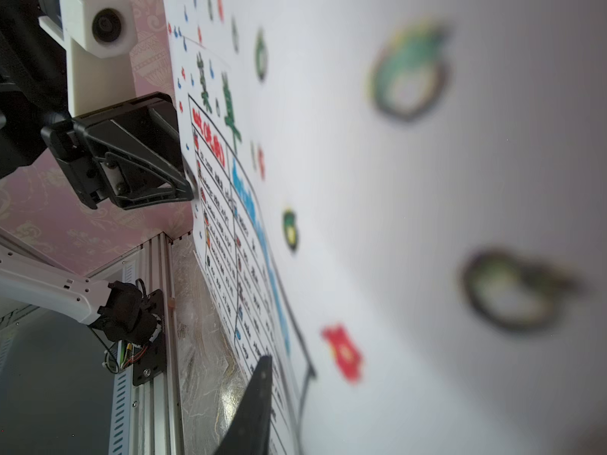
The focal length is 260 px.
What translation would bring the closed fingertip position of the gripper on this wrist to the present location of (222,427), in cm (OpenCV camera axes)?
(-13.2, 26.3, 33.0)

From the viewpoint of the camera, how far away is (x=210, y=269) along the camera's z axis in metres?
0.199

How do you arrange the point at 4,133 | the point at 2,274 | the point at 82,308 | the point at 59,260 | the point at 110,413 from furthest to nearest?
the point at 59,260
the point at 110,413
the point at 82,308
the point at 2,274
the point at 4,133

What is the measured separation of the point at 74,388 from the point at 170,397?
0.261 meters

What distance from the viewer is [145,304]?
1.981 feet

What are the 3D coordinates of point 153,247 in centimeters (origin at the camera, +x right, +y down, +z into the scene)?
(-46.2, 5.5, 75.2)

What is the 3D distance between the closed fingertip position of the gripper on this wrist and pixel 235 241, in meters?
0.061

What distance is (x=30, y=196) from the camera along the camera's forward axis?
1.891 ft

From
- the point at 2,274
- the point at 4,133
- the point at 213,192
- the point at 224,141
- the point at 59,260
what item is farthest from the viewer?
the point at 59,260

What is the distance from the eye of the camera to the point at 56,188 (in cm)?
59.2

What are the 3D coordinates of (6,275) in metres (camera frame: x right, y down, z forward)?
(-0.445, 0.067, 0.353)

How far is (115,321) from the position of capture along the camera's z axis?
46.2cm

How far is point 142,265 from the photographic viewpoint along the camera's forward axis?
0.717 m

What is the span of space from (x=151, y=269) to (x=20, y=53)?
23.89 inches

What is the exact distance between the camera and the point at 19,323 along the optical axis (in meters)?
0.702

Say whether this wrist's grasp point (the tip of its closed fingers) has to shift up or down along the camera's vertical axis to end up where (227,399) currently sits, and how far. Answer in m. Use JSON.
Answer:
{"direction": "down", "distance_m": 0.235}

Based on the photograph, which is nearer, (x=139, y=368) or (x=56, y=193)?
(x=139, y=368)

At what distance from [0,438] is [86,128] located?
2.524 feet

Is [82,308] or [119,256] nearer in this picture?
[82,308]

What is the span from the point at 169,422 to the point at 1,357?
0.606 metres

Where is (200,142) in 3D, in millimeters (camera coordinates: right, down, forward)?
(-60, -47, 144)

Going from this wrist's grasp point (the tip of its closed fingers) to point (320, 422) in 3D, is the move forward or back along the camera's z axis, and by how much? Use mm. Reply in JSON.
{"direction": "back", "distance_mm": 31}

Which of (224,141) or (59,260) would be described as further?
(59,260)

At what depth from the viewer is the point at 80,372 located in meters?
0.555

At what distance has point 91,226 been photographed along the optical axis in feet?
2.236

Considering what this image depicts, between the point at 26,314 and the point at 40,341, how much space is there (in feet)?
0.523

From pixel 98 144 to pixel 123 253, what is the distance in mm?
745
